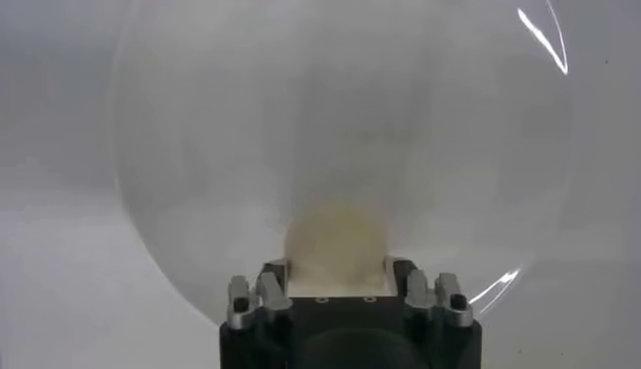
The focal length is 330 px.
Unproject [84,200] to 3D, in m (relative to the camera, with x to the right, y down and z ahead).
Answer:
(-0.158, 0.008, 0.217)

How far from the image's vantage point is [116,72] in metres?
0.21

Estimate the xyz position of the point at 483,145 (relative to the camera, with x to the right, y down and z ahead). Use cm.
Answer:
(11.9, -3.2, 24.7)

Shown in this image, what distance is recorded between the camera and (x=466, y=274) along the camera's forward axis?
0.26m

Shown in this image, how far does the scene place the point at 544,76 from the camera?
24.2 centimetres

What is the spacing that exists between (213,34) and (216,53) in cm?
1.2

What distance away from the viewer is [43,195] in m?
0.21

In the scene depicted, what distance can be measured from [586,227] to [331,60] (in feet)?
0.81

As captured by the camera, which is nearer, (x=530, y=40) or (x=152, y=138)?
(x=152, y=138)

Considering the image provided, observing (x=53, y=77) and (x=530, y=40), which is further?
(x=530, y=40)

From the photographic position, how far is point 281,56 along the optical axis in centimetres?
21.9

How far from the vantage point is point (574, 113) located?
0.26 metres

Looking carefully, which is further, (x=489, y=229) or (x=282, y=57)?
(x=489, y=229)

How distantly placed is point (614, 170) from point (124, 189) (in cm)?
36.7

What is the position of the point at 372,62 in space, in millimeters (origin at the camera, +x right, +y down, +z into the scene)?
(33, -86, 228)

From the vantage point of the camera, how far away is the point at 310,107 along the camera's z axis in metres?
0.23

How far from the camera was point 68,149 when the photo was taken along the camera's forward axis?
21.3 cm

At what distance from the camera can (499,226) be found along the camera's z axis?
10.13 inches

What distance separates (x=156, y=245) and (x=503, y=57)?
0.27 metres

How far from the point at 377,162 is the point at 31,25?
234 millimetres

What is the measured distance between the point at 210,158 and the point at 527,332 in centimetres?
28.9
